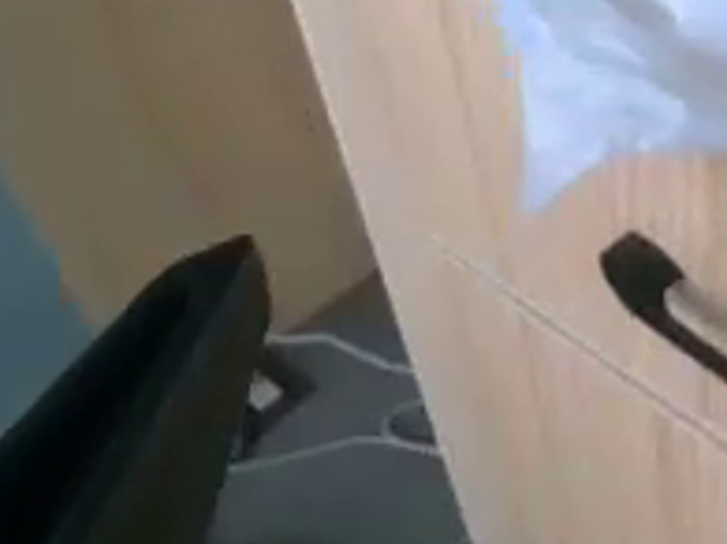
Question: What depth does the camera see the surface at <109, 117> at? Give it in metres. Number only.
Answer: 1.290

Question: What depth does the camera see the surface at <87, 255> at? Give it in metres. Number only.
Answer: 1.369

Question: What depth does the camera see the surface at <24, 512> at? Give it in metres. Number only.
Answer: 0.096

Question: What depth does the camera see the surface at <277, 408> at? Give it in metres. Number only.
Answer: 1.484

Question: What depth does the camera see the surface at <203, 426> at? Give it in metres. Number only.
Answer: 0.114

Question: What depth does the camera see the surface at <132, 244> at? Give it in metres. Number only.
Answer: 1.392

